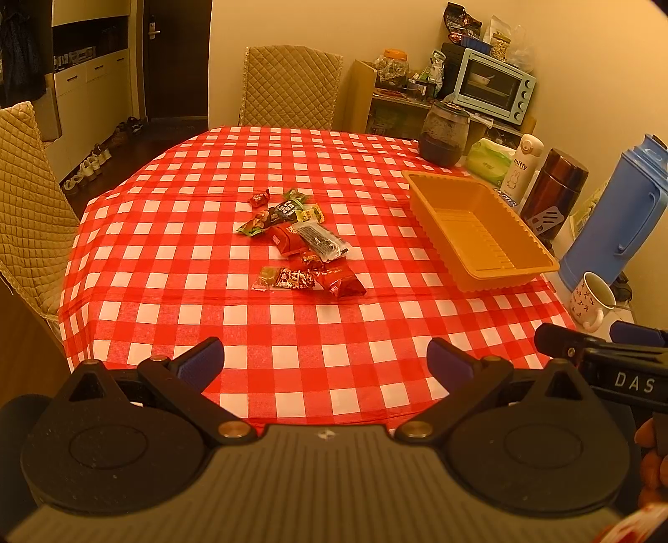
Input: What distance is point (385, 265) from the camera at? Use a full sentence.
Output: Relative to the camera, point (385, 265) sits at a depth of 445 millimetres.
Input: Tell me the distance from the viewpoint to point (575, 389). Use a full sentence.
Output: The picture puts point (575, 389) at a depth of 64 millimetres.
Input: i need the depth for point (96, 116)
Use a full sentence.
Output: Along the camera's viewing axis, point (96, 116) is 1839 millimetres out.
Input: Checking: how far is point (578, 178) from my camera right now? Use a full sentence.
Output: Point (578, 178) is at a depth of 493 millimetres.
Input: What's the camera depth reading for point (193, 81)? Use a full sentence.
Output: The depth of point (193, 81) is 2487 millimetres.
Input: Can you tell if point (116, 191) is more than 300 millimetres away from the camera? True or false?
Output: true
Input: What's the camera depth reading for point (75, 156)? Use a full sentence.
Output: The distance from the camera to point (75, 156) comes out to 1696 millimetres.
